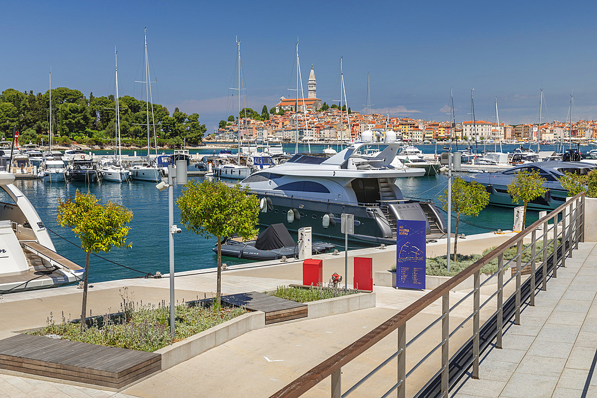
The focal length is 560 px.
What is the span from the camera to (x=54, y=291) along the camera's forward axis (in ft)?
43.3

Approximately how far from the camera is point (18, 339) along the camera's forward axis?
8.07 metres

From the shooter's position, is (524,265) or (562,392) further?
(524,265)

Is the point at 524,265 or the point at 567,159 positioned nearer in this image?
the point at 524,265

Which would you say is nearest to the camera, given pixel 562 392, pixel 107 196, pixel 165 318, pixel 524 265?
pixel 562 392

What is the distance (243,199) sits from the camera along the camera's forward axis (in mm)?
10547

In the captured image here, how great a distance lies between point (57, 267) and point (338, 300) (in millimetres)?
8840

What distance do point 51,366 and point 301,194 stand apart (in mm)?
21194

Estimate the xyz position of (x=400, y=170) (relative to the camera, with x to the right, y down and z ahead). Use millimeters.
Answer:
(4582, -1256, 24938)

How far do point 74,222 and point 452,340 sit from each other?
6.18 meters

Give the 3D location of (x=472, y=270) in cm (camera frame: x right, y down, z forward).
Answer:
(119, 49, 381)

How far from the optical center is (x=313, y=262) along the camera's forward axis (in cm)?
1204

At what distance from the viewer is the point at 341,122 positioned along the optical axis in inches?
2581

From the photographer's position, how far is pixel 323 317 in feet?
34.4

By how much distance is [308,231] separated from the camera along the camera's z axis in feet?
61.0

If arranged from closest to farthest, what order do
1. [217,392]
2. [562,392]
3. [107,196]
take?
[562,392] < [217,392] < [107,196]

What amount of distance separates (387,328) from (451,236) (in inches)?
839

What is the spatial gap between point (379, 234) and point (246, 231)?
1367 centimetres

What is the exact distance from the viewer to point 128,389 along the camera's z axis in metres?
6.82

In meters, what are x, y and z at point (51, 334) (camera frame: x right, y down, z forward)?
(-3.82, 2.10, 8.62)

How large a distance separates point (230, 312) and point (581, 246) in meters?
5.81

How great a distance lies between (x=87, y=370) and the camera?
6.87 meters

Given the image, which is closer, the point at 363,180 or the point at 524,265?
the point at 524,265
